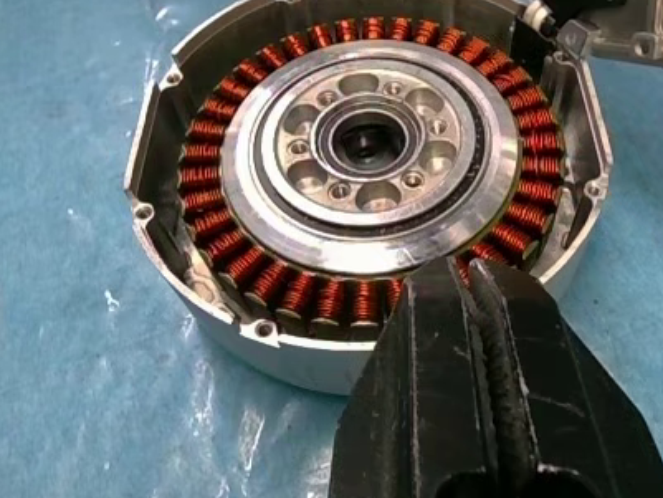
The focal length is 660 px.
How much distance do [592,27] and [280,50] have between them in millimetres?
69

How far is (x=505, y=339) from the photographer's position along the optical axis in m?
0.07

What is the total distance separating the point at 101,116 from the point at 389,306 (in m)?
0.10

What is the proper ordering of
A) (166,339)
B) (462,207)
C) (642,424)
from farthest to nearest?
(166,339), (462,207), (642,424)

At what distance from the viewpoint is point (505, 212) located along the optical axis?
0.12m

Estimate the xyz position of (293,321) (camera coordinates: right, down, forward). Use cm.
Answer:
(-0.6, 1.3, 11.8)

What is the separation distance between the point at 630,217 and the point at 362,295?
0.07 metres

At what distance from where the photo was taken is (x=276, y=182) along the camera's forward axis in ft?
0.42

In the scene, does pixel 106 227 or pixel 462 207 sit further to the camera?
pixel 106 227

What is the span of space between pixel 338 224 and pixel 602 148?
5.1 centimetres

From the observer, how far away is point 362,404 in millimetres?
70

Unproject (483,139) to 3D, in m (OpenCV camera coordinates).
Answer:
(0.030, -0.022, 0.127)

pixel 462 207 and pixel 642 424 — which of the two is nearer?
pixel 642 424

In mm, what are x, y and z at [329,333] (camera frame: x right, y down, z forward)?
(0, 15, 117)

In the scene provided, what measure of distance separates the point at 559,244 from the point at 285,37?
8.0 centimetres

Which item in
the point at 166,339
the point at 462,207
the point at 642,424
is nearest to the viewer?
the point at 642,424

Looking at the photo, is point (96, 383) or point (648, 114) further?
point (648, 114)

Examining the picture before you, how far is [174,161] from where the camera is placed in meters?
0.14

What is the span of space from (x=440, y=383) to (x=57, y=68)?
16.1cm

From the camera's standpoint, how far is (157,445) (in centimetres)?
12.9

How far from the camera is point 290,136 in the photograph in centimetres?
13.4

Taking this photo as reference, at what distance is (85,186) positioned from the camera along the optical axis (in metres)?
0.16

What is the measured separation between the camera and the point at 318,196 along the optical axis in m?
0.12
